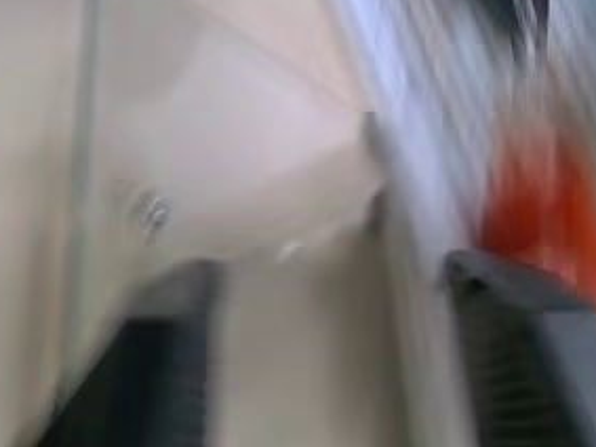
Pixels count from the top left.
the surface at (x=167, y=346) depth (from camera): 7.7 centimeters.
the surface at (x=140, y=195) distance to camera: 23.8 centimeters.
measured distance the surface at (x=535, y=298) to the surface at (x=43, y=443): 4.7 centimeters.
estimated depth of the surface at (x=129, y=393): 7.2 centimeters.
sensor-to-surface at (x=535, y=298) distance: 8.0 centimeters.
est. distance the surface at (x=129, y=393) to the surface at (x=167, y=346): 0.7 centimeters.
